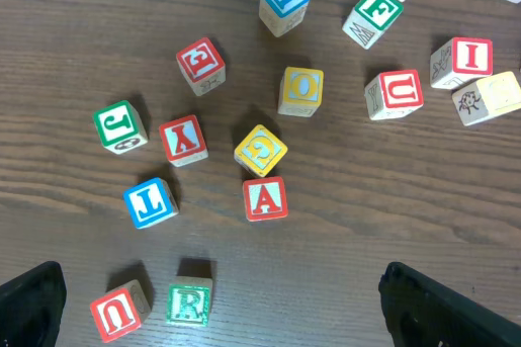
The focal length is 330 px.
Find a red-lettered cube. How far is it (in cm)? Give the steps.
Position in the image: (200, 62)
Edges: (189, 45), (214, 87)
Apparent size = sqrt((214 - 189)^2 + (87 - 45)^2) = 49 px
Actual size ≈ 3.9 cm
Depth = focal length * actual size / apparent size = 330 * 3.9 / 49 = 26.3 cm
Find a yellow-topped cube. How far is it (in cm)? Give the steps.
Position in the image: (261, 150)
Edges: (245, 167), (274, 136)
Apparent size = sqrt((274 - 245)^2 + (167 - 136)^2) = 42 px
Actual size ≈ 3.2 cm
Depth = focal length * actual size / apparent size = 330 * 3.2 / 42 = 25.1 cm
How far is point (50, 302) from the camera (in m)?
0.090
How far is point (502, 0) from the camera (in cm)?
29.0
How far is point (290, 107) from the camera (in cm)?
26.1
